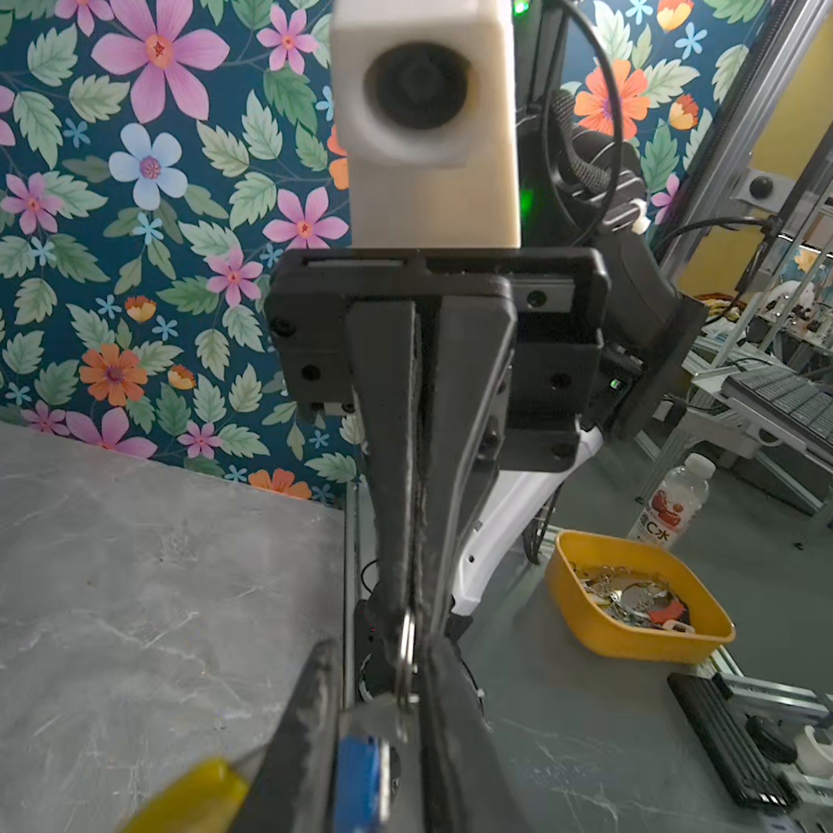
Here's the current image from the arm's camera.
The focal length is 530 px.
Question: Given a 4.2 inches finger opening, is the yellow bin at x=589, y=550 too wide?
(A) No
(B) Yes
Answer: B

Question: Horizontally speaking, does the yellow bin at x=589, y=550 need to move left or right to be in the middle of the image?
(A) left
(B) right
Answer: A

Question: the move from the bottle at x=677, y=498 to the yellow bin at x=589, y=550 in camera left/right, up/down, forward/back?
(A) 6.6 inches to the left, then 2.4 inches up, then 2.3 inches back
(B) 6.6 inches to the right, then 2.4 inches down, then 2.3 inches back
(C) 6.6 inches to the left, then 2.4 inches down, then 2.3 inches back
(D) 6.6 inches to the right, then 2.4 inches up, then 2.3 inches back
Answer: C

